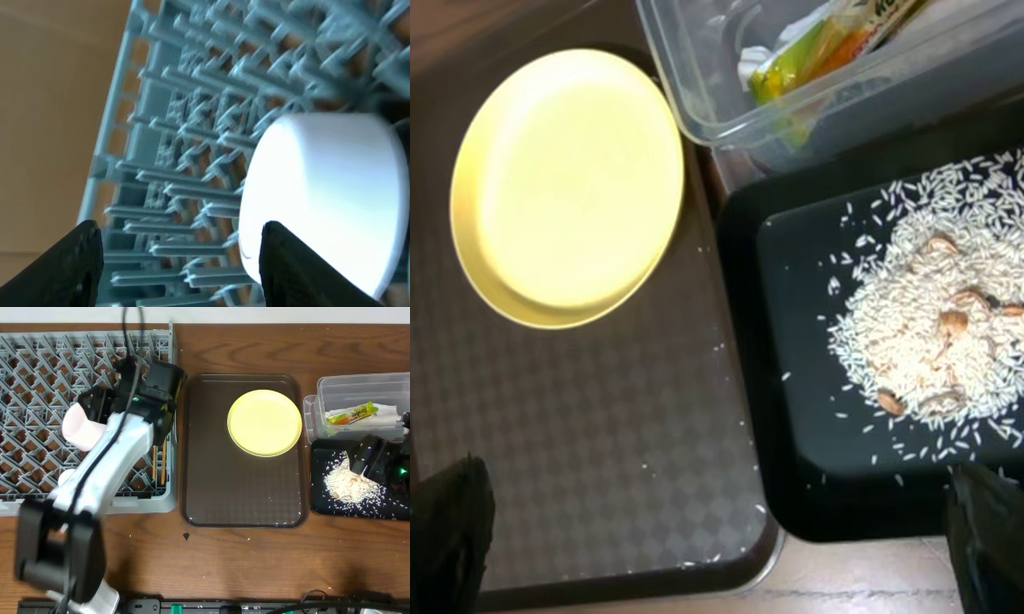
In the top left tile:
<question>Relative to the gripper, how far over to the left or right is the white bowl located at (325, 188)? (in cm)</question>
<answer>right 7.0</answer>
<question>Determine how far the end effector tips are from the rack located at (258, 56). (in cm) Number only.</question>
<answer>28.6</answer>
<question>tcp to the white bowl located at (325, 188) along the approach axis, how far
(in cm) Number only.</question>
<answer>5.6</answer>
